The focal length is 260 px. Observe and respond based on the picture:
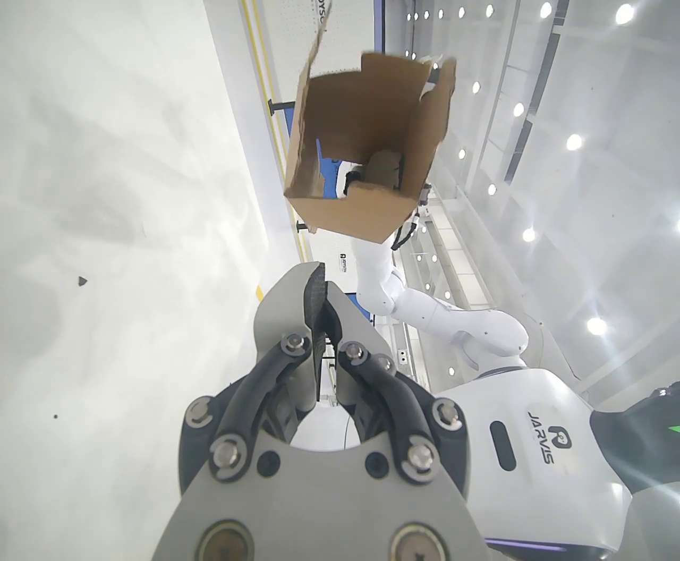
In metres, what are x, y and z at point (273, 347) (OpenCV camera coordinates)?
(-0.018, 0.022, 0.089)

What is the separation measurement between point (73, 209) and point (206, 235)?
201mm

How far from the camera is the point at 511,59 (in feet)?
13.101

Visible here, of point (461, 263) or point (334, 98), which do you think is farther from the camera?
point (461, 263)

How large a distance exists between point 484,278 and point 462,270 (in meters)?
0.480

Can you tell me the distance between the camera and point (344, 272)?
402.9 cm

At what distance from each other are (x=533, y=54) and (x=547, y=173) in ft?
6.184

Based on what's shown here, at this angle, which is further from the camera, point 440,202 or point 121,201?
point 440,202

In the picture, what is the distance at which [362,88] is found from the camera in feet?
0.496

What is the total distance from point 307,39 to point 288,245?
1.953 meters

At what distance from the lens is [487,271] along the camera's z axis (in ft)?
17.150

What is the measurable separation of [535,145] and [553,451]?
545.7cm

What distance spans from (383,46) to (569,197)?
11.610 feet

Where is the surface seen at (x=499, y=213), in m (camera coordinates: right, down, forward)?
(3.491, -1.424, 4.957)

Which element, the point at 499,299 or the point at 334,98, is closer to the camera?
the point at 334,98

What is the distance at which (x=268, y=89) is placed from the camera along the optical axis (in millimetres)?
2404

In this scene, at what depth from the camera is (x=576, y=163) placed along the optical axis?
11.135 ft

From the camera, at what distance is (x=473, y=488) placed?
0.358 metres

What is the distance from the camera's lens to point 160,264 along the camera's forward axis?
28.7cm

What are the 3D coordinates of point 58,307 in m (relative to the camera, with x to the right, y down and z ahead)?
(-0.197, 0.016, 0.176)

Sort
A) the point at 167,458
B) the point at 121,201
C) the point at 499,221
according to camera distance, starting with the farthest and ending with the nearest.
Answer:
the point at 499,221, the point at 167,458, the point at 121,201

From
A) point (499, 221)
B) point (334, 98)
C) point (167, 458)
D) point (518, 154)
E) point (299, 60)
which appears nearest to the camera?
point (334, 98)

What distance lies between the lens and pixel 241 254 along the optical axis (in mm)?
509
